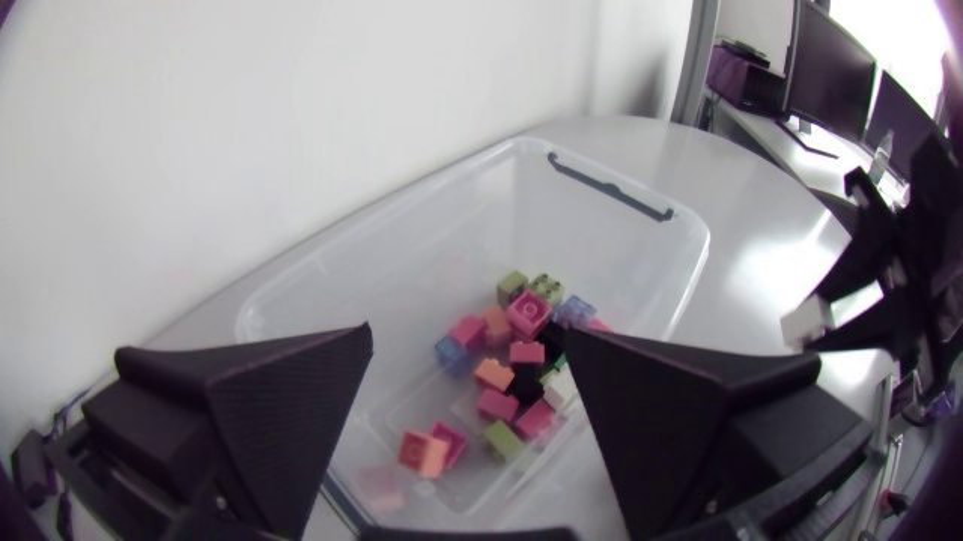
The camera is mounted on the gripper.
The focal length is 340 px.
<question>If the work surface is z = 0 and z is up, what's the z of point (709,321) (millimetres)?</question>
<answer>0 millimeters</answer>
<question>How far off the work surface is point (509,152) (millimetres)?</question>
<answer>172 millimeters</answer>
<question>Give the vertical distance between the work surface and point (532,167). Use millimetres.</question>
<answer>156 millimeters</answer>
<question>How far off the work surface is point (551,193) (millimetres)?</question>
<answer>134 millimeters</answer>
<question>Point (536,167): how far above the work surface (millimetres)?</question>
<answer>156 millimeters</answer>
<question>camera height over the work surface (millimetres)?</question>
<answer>318 millimeters</answer>
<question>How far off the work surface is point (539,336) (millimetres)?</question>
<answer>31 millimeters</answer>
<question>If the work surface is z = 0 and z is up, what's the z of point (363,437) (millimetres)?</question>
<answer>0 millimeters</answer>
